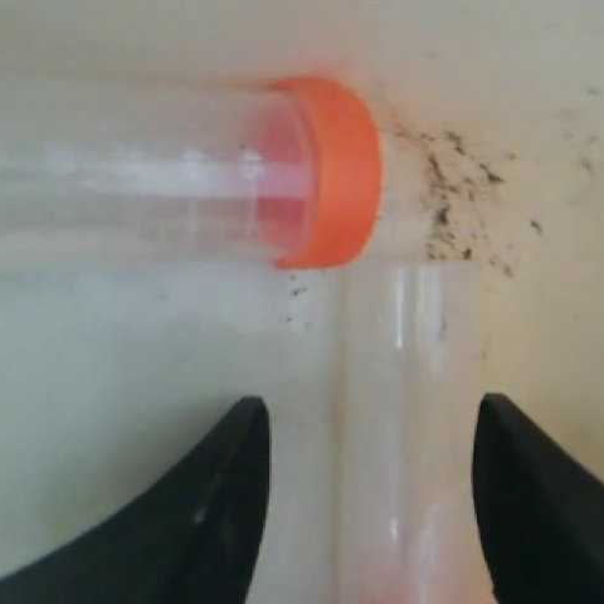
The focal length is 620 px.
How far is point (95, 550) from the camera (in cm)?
6.8
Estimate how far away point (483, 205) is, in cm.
13.3
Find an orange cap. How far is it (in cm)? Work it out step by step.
Position in the image: (346, 154)
Opposite edges: (326, 79), (329, 265)
Apparent size = √((329 - 326)² + (265 - 79)²) = 186 px
Actual size ≈ 3.4 cm
Depth = focal length · actual size / apparent size = 620 · 3.4 / 186 = 11.3 cm
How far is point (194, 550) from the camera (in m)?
0.074
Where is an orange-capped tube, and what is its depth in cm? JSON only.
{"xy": [95, 170], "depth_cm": 9.3}
